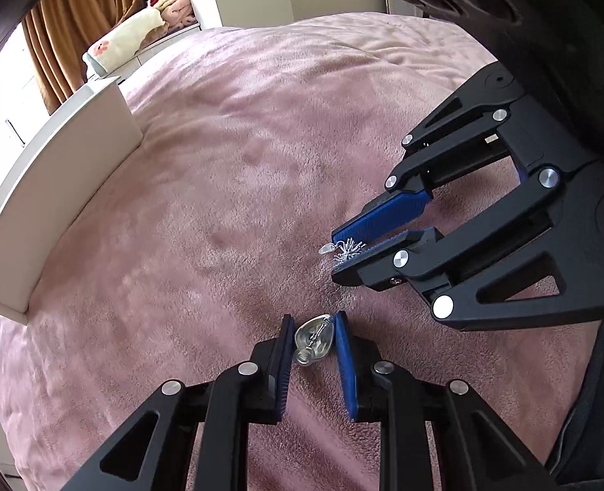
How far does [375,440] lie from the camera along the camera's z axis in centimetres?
9.0

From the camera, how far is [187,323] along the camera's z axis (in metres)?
0.13

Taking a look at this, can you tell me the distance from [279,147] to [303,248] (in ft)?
0.28

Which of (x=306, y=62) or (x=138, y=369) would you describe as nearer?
(x=138, y=369)

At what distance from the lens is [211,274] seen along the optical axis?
0.14 meters

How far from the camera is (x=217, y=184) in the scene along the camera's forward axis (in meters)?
0.18

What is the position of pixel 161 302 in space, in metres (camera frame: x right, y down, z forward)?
(-0.090, 0.035, 0.138)

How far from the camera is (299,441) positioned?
0.316 ft

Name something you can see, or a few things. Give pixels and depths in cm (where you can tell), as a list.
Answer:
- silver teardrop earring (349, 250)
- denim-clad leg (593, 405)
- white box (64, 174)
- pink blanket (226, 182): 17.5 cm

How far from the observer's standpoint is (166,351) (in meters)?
0.12

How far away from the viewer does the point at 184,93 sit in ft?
0.77

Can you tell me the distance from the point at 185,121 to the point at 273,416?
0.27 metres

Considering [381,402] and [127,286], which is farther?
[127,286]

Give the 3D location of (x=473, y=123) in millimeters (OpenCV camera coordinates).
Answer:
(72, -53, 78)

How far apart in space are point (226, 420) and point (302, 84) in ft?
0.70

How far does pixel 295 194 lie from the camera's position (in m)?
0.16

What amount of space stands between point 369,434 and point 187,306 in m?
0.12

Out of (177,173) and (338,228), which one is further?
(177,173)
